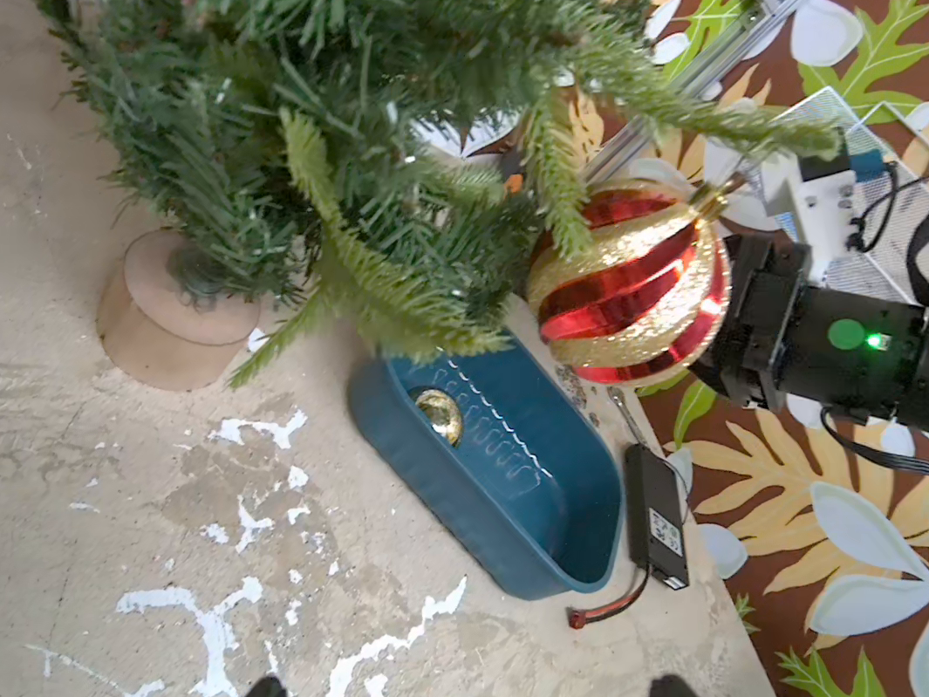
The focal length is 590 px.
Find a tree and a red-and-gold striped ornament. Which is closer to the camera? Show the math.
Tree: at (291, 24), depth: about 15.8 cm
Red-and-gold striped ornament: at (628, 304), depth: about 20.5 cm
Depths: 15.8 < 20.5
Closer to the camera: tree
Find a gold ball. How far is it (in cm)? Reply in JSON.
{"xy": [436, 402], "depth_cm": 42.8}
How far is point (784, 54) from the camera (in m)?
0.77
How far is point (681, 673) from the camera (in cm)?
55.9
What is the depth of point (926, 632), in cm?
62.6
